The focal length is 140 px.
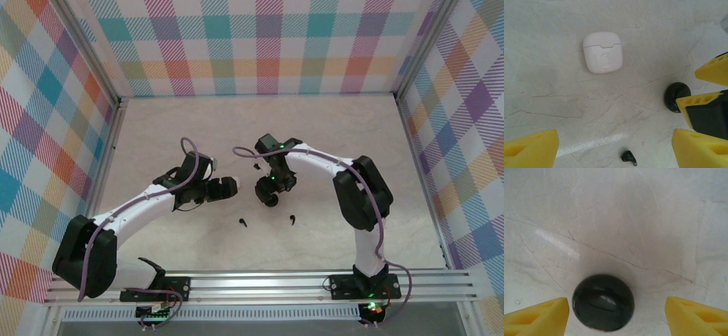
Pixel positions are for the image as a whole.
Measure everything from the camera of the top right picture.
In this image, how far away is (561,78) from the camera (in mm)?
149

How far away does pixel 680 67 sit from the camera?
0.775 feet

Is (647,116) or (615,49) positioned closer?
(615,49)

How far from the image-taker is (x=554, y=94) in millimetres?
146

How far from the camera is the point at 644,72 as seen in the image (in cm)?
20.1

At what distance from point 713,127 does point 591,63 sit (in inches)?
5.69

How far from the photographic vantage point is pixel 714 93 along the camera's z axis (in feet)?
0.474

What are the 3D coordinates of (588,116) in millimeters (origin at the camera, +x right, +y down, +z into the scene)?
(-31, 38, 164)

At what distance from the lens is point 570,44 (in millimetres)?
151

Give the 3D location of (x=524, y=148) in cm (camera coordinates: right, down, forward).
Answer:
(-4.3, 3.1, 6.6)

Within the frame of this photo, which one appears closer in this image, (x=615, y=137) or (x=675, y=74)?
(x=615, y=137)

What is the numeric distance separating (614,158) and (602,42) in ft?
0.489

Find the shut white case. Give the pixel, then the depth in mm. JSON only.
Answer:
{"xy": [602, 52], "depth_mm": 146}

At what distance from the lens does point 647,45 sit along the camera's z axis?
0.201 meters

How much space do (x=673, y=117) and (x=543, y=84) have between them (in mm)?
205

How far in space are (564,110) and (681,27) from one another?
0.227 m

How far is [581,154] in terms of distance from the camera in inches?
6.39

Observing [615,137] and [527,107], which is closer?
[527,107]
